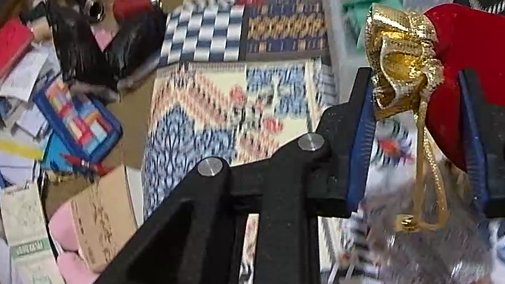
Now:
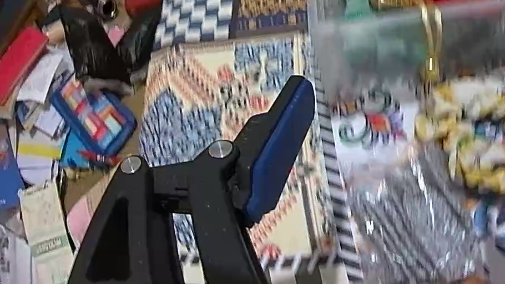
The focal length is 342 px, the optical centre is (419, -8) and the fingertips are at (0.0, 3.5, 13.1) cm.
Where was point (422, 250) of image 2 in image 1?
[438, 260]
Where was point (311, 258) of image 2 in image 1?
[331, 271]
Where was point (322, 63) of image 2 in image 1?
[336, 90]
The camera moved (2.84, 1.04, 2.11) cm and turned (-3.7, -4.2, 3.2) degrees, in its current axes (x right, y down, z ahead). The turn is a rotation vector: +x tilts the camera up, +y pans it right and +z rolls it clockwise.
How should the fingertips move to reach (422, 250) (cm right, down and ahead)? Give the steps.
In image 1: (438, 260)
Lens distortion: too large to triangulate
Depth by eye ≈ 15.1 cm
Right of the camera ≈ 0.2 cm
Down from the camera ≈ 14.4 cm
Offset = (right, down, depth) - fingertips = (0.2, 14.4, 15.1) - (0.0, 3.5, 13.1) = (0.2, 10.9, 2.0) cm
Between the fingers? no
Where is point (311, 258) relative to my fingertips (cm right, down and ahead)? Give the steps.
In image 1: (331, 271)
Lens distortion: too large to triangulate
Depth by eye ≈ 14.0 cm
Right of the camera ≈ -6.0 cm
Down from the camera ≈ 14.8 cm
Offset = (right, down, depth) - fingertips = (-6.0, 14.8, 14.0) - (0.0, 3.5, 13.1) = (-6.0, 11.3, 0.9) cm
Between the fingers? no
